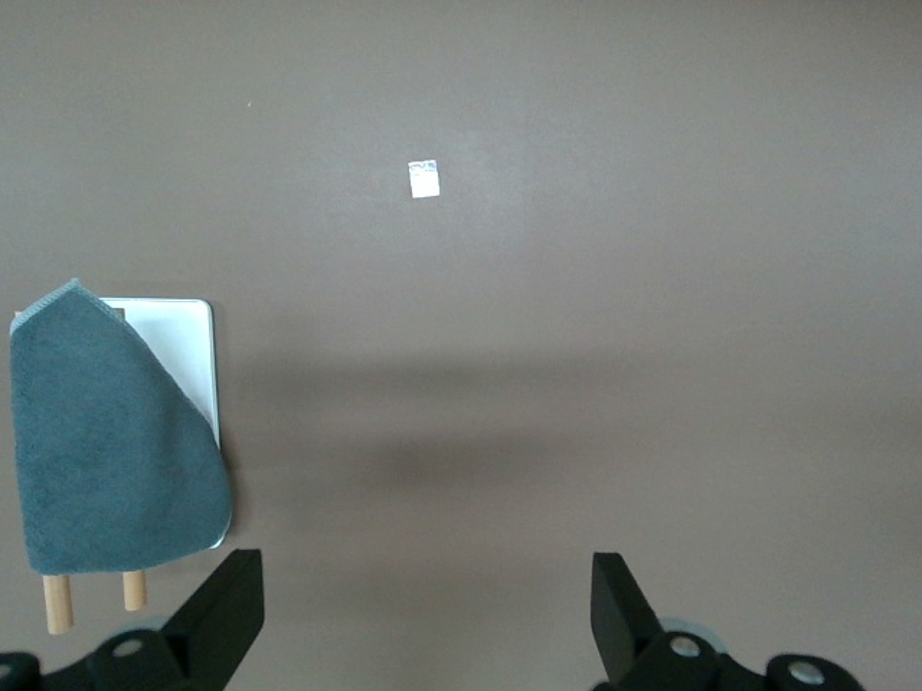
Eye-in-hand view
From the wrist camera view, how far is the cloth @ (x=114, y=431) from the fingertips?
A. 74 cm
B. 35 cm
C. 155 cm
B.
